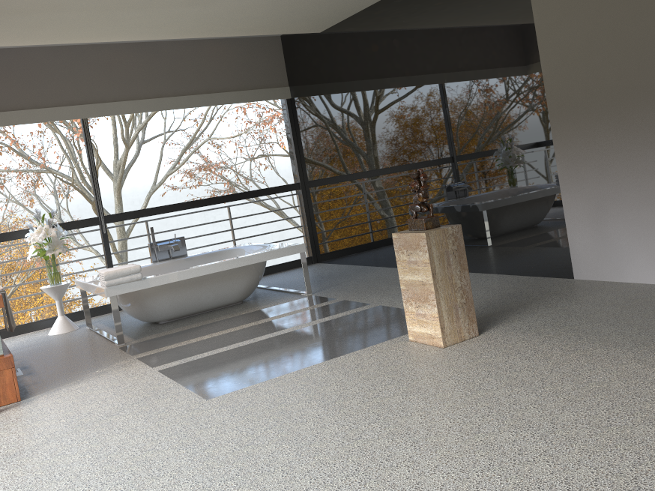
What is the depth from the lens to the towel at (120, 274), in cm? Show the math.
Opposite edges: (98, 278), (141, 269)
Physical size across the view: about 37.4 cm
Size in pixels = sqrt((141 - 98)^2 + (278 - 269)^2) = 44 px
Focal length: about 660 px
Depth = focal length * physical size / size in pixels = 660 * 37.4 / 44 = 561.0 cm
